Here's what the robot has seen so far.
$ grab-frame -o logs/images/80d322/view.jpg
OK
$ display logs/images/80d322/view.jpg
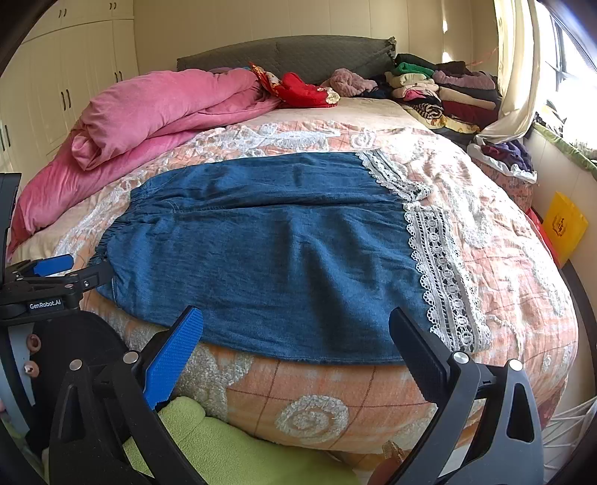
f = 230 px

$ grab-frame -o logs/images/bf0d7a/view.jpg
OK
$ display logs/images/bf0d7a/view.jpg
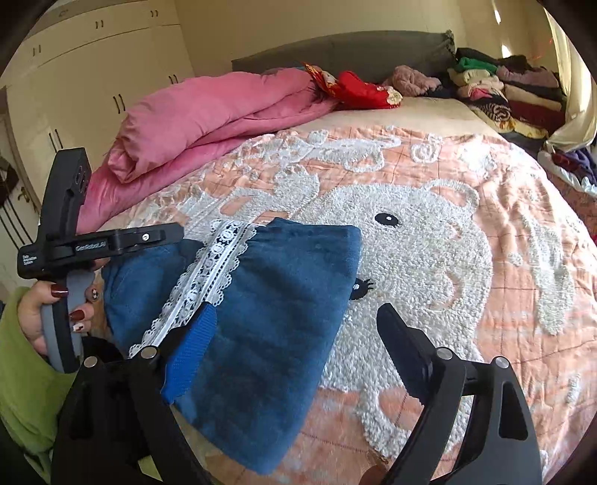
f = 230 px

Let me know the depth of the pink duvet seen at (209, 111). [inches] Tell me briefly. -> The camera is 21 inches from the pink duvet seen at (209, 111).
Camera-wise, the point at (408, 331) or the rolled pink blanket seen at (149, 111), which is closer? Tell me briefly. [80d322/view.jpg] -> The point at (408, 331), by the look of it.
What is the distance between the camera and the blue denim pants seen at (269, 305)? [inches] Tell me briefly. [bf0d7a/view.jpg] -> Somewhere near 7 inches.
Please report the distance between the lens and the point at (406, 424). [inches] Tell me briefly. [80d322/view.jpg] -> Depth: 5 inches.
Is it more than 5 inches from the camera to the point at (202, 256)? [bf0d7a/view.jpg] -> Yes
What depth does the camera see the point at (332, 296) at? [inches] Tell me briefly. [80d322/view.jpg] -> Roughly 8 inches.
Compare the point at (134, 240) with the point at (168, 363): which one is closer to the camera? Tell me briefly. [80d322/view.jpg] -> It's the point at (168, 363).
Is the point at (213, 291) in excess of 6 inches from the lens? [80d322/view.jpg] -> Yes
